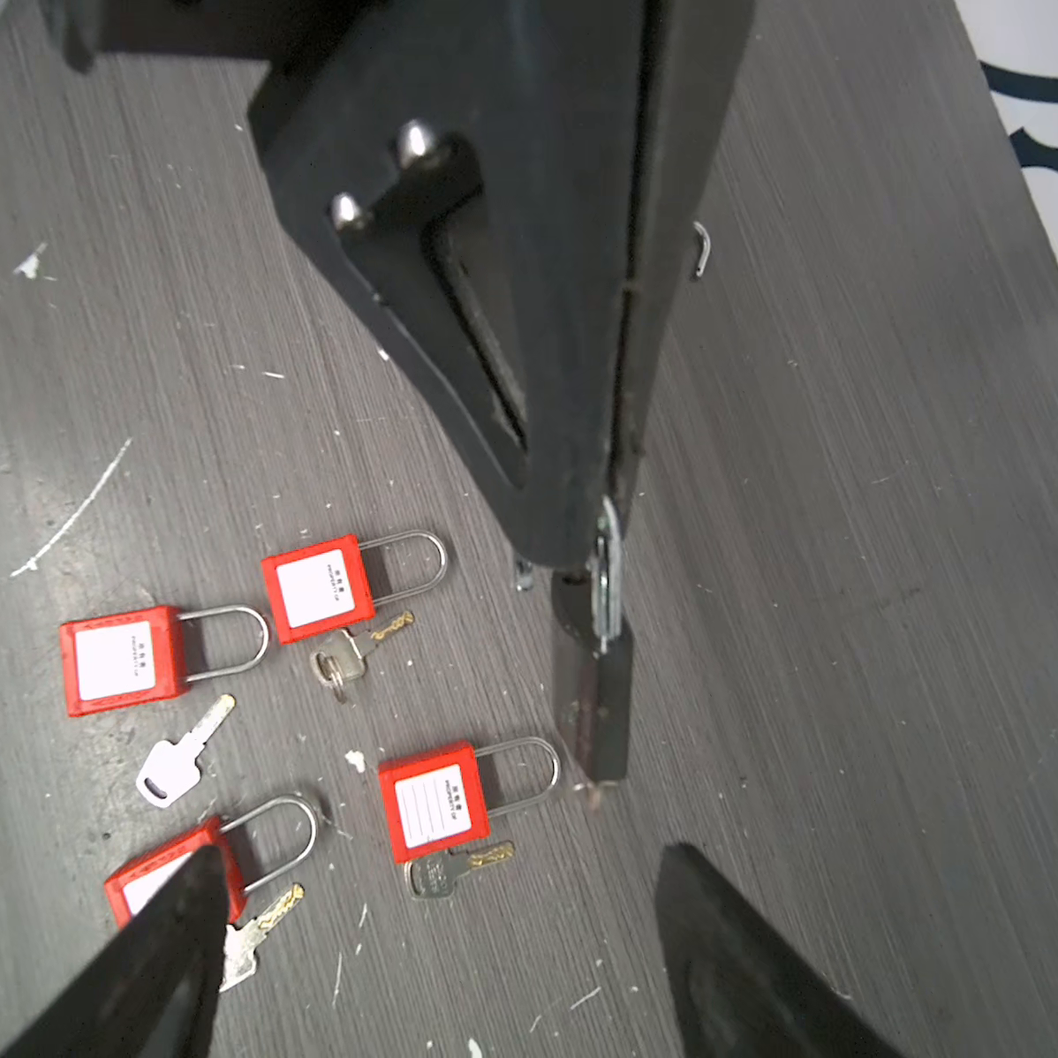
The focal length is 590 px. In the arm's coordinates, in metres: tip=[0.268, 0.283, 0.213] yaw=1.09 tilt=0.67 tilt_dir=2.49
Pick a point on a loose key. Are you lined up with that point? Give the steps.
Loose key: at (457, 865)
Spot straight below the gripper: (388, 726)
Offset right in the picture: about 0.034 m
Offset up in the picture: about -0.061 m
Picture right, in the arm's axes = (cos(yaw), sin(yaw)) = (cos(1.09), sin(1.09)) = (0.462, 0.887)
Picture up, in the arm's axes = (-sin(yaw), cos(yaw)) = (-0.887, 0.462)
Move = offset right * picture right + offset up * picture up = 0.034 * (0.462, 0.887) + (-0.061) * (-0.887, 0.462) = (0.070, 0.002) m
Goal = tip + move = (0.268, 0.283) + (0.070, 0.002) = (0.338, 0.285) m
Distance to move = sqrt(0.070^2 + 0.002^2) = 0.070 m
Lined up (within 0.02 m)? 0.070 >= 0.02, so no
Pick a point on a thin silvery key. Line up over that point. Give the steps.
Thin silvery key: at (606, 562)
Spot straight below the gripper: (388, 726)
Offset right in the picture: about 0.029 m
Offset up in the picture: about 0.047 m
Picture right, in the arm's axes = (cos(yaw), sin(yaw)) = (cos(1.09), sin(1.09)) = (0.462, 0.887)
Picture up, in the arm's axes = (-sin(yaw), cos(yaw)) = (-0.887, 0.462)
Move = offset right * picture right + offset up * picture up = 0.029 * (0.462, 0.887) + 0.047 * (-0.887, 0.462) = (-0.028, 0.047) m
Goal = tip + move = (0.268, 0.283) + (-0.028, 0.047) = (0.240, 0.330) m
Distance to move = sqrt((-0.028)^2 + 0.047^2) = 0.055 m
Lined up before the move (within 0.02 m)? 0.055 >= 0.02, so no
